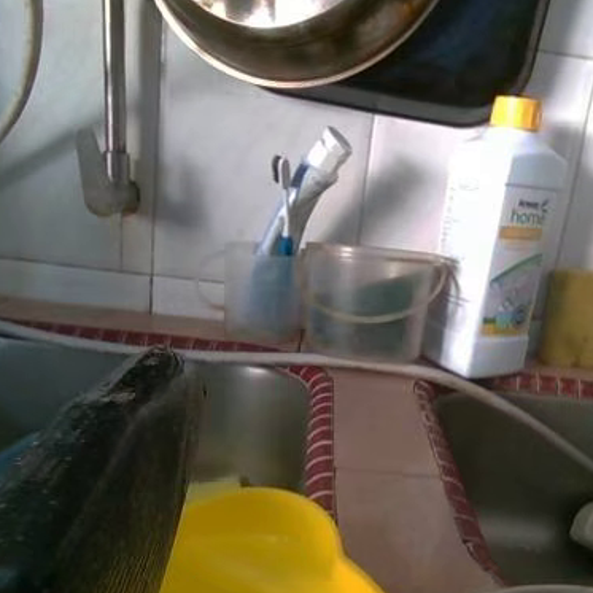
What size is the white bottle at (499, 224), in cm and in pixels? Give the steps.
True span ≈ 22.2 cm
Edges: (477, 376), (518, 98)
Apparent span = √((518 - 477)² + (376 - 98)²) = 281 px
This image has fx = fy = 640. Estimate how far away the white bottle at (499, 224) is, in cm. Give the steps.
Depth = focal length × true span / apparent span = 640 × 22.2 / 281 = 50.6 cm
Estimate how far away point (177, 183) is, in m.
0.574
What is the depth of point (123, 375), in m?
0.083
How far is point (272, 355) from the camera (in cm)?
52.0
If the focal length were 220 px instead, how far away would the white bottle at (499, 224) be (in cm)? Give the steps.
Depth = focal length × true span / apparent span = 220 × 22.2 / 281 = 17.4 cm
